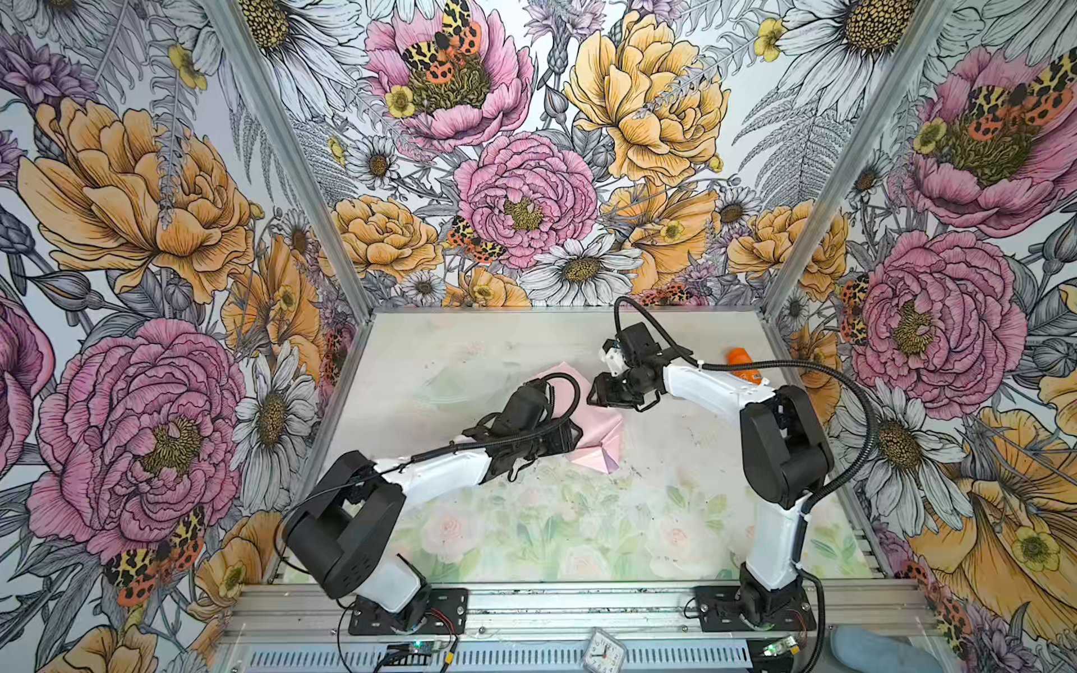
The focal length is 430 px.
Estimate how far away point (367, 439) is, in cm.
95.8
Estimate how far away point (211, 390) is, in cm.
71.7
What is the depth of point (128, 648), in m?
0.571
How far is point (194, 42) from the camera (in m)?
0.688
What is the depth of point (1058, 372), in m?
0.573
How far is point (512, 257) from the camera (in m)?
1.149
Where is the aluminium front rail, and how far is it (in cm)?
(500, 613), 76.5 cm
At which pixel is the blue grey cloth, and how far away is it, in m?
(854, 649), 0.696 m
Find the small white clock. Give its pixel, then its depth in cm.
(602, 653), 69.6 cm
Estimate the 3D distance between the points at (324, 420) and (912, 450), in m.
1.273
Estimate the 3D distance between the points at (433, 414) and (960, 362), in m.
1.027
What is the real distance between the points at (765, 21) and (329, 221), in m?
1.012
